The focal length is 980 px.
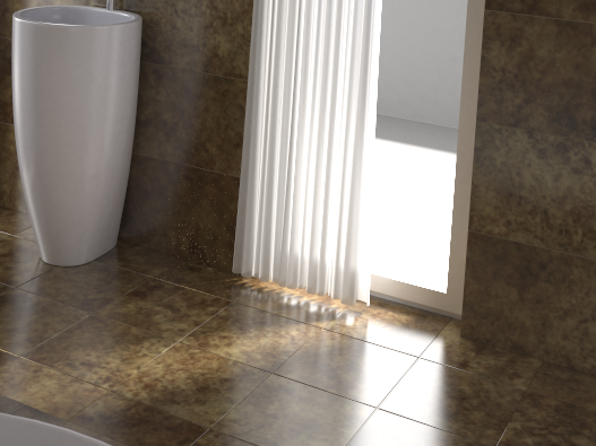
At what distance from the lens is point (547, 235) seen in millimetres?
3137

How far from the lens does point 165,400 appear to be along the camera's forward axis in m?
2.93

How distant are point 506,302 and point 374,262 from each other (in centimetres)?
79

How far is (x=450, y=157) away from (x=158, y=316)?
2412mm

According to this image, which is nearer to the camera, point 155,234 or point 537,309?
point 537,309

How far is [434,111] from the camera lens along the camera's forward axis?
5.94 meters

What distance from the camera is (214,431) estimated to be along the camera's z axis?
9.21 feet

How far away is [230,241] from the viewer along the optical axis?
3.71 meters

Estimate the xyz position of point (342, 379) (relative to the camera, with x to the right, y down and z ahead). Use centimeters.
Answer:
(13, 44, 309)

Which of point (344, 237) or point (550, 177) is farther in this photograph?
point (344, 237)

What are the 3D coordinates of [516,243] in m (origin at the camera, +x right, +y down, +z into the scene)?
(0.68, 0.06, 3.20)

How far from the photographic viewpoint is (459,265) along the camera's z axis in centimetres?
342

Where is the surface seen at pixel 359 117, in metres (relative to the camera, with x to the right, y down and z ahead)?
(0.20, -0.34, 3.26)

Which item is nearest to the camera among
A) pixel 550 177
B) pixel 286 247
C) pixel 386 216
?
pixel 550 177

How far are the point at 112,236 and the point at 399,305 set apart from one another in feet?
3.59

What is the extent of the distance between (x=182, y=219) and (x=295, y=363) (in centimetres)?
86

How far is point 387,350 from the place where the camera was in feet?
10.7

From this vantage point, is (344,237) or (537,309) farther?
(344,237)

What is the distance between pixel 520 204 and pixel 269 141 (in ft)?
2.86

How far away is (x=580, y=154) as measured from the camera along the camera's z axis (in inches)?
119

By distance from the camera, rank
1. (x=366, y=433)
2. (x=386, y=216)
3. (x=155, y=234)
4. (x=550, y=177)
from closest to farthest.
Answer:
(x=366, y=433)
(x=550, y=177)
(x=155, y=234)
(x=386, y=216)

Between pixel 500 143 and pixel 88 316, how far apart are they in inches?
56.4

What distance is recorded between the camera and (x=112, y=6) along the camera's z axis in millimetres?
3612
